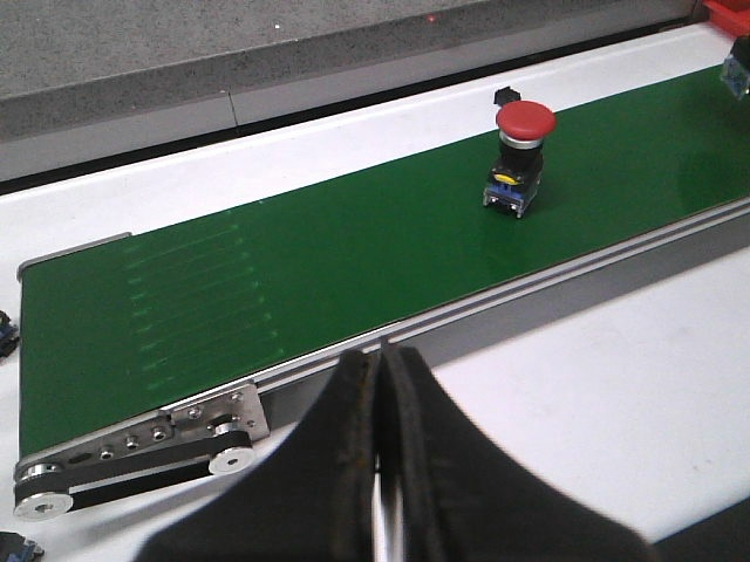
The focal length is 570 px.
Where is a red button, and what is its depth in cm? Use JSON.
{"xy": [524, 120], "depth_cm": 36.3}
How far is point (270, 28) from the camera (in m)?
0.566
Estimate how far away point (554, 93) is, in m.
0.643
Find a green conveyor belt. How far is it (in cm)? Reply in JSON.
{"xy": [138, 322], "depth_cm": 36.9}
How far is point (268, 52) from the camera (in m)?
0.550
